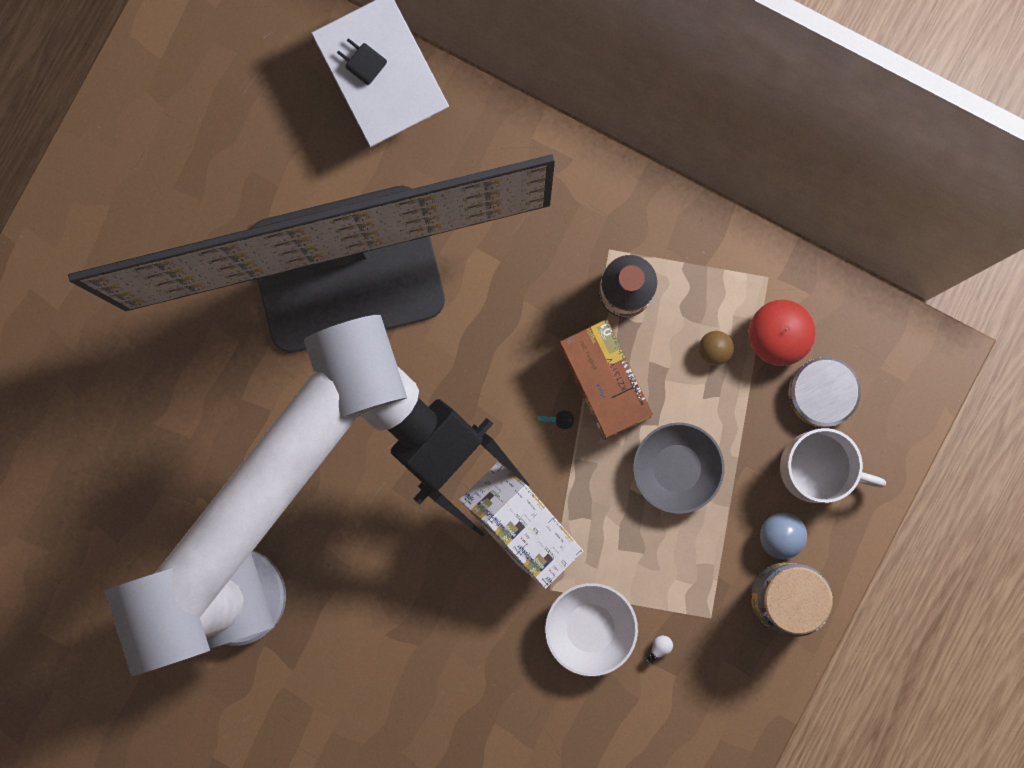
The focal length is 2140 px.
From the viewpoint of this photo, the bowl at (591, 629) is two hundred sixty-two centimetres away.
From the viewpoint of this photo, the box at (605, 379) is two hundred fifty-seven centimetres away.
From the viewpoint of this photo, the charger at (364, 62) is two hundred fifty-seven centimetres away.
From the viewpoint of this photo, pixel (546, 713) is two hundred sixty-two centimetres away.
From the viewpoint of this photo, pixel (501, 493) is two hundred fifty centimetres away.
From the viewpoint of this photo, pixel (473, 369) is two hundred sixty-five centimetres away.
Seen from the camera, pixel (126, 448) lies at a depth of two hundred sixty-four centimetres.
